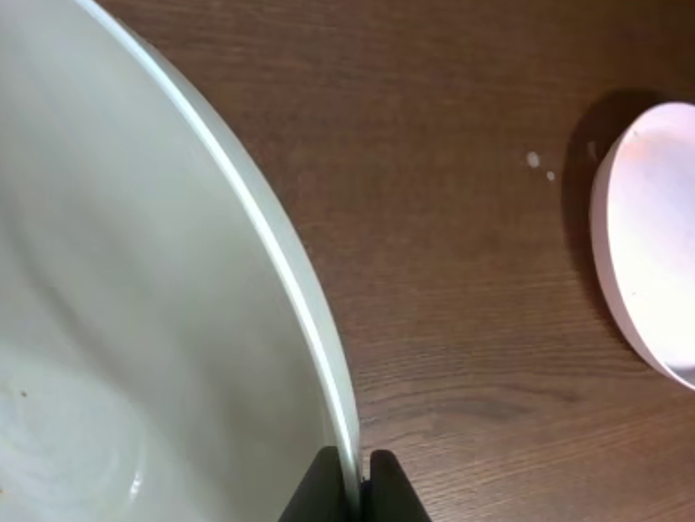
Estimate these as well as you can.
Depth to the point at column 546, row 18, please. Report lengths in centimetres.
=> In this image, the depth of the point at column 546, row 18 is roughly 36.4 centimetres.
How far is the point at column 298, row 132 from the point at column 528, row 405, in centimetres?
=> The direct distance between the point at column 298, row 132 and the point at column 528, row 405 works out to 18.3 centimetres.
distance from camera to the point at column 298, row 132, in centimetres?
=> The distance between the lens and the point at column 298, row 132 is 27.3 centimetres.
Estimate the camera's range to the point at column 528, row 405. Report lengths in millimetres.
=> From where the picture was taken, the point at column 528, row 405 is about 307 millimetres away.
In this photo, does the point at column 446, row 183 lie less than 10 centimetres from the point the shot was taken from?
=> no
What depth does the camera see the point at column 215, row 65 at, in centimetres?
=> From the viewpoint of this photo, the point at column 215, row 65 is 26.0 centimetres away.
